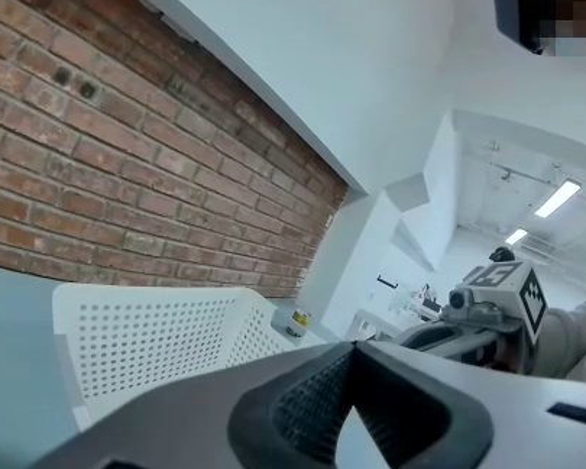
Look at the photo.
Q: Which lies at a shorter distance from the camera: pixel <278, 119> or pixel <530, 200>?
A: Pixel <278, 119>.
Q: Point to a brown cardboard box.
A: I can't tell, because I don't see any brown cardboard box.
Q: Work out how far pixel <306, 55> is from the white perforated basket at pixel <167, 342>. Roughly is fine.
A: Approx. 80 cm.
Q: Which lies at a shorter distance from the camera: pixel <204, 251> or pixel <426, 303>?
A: Pixel <204, 251>.
